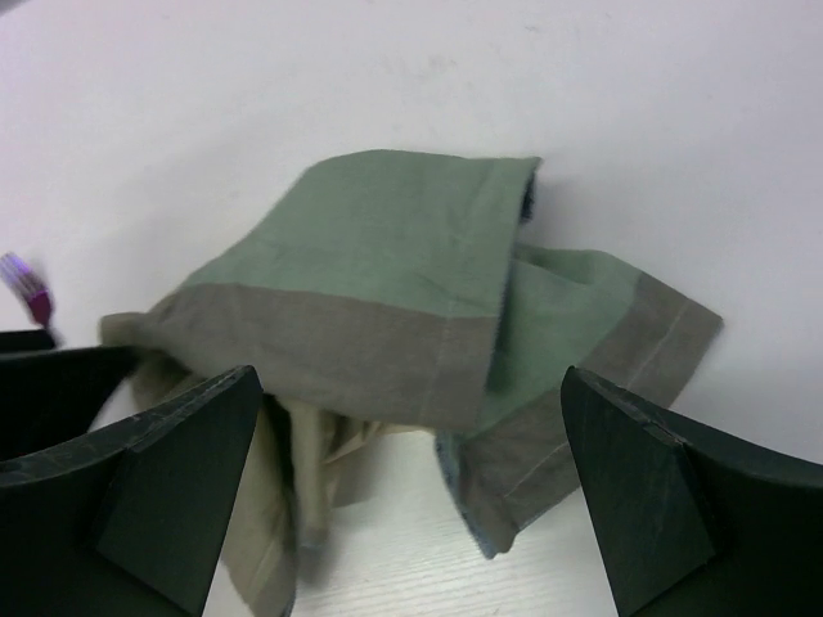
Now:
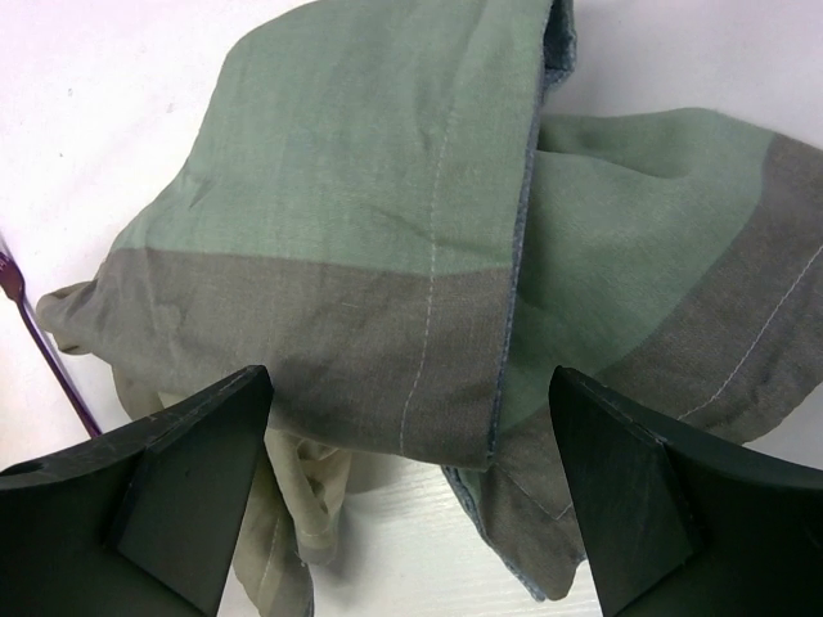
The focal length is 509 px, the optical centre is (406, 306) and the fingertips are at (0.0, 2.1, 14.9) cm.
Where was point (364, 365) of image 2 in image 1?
[399, 367]
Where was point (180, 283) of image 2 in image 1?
[265, 308]
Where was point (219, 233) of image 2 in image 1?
[302, 278]
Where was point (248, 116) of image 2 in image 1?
[327, 211]
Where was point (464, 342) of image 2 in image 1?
[465, 358]
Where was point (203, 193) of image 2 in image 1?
[283, 254]
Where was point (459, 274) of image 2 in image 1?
[466, 318]
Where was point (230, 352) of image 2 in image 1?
[300, 355]
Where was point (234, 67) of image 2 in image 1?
[313, 179]
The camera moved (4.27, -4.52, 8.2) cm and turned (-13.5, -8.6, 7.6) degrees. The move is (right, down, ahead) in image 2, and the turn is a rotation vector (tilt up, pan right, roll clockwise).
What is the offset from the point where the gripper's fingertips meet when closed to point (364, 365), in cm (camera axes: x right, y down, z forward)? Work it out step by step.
Same point in image 1: (399, 367)
Lens distortion: small
Corrected for the turn = (399, 367) rotated by (13.5, 8.6, -7.6) degrees = (476, 242)
Parallax in y = 242 - 365 = -123 px
Pixels from centre = 242 - 306 = -64 px
Depth = (focal length * move down - pixels from centre * move ahead) / parallax = (509 * (-4.52) - (-64) * 8.2) / (-123) = (-2300.68 - (-524.8)) / (-123) = -1775.88 / (-123) = 14.4 cm
Right of the camera = (x - centre x) * depth / focal length = (364 - 406) * 14.4 / 509 = -1.2 cm
Down from the camera = (y - centre y) * depth / focal length = (365 - 306) * 14.4 / 509 = 1.7 cm
From the fingertips = (right, down, depth) - fingertips = (-1.2, 1.7, 14.4) - (0.0, 2.1, 14.9) = (-1.2, -0.4, -0.5) cm
Between the fingers? yes
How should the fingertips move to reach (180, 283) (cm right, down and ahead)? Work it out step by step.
Same point in image 1: (265, 308)
Lens distortion: small
Corrected for the turn = (265, 308) rotated by (13.5, 8.6, -7.6) degrees = (336, 202)
Parallax in x = 336 - 180 = 156 px
Pixels from centre = 336 - 406 = -70 px
Depth = (focal length * move right - pixels from centre * move ahead) / parallax = (509 * 4.27 - (-70) * 8.2) / 156 = (2173.43 - (-574)) / 156 = 2747.43 / 156 = 17.6 cm
Right of the camera = (x - centre x) * depth / focal length = (180 - 406) * 17.6 / 509 = -7.8 cm
Down from the camera = (y - centre y) * depth / focal length = (283 - 306) * 17.6 / 509 = -0.8 cm
From the fingertips = (right, down, depth) - fingertips = (-7.8, -0.8, 17.6) - (0.0, 2.1, 14.9) = (-7.8, -2.9, 2.7) cm
Between the fingers? no
